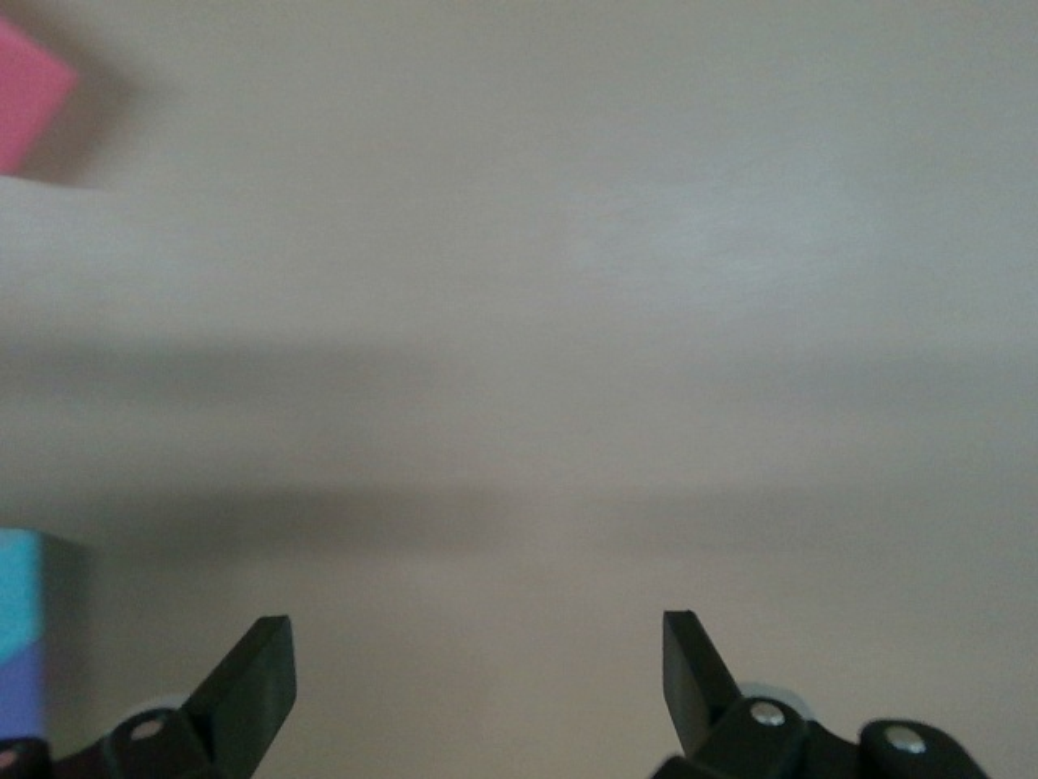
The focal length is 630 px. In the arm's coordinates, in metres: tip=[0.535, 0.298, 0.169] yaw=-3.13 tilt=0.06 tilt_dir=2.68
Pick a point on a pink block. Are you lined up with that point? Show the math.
Pink block: at (38, 81)
Spot straight below the gripper: (481, 458)
Error right in the picture ≈ -0.185 m
Error up in the picture ≈ 0.179 m
Picture right, in the arm's axes = (cos(yaw), sin(yaw)) = (cos(-3.13), sin(-3.13)) = (-1.000, -0.012)
Picture up, in the arm's axes = (-sin(yaw), cos(yaw)) = (0.012, -1.000)
Move = error right × picture right + error up × picture up = -0.185 × (-1.000, -0.012) + 0.179 × (0.012, -1.000) = (0.187, -0.177) m
Target = tip + move = (0.535, 0.298) + (0.187, -0.177) = (0.722, 0.121) m
Distance to move = √(0.187² + (-0.177)²) = 0.257 m
Lined up (within 0.02 m)? 0.257 ≥ 0.02, so no
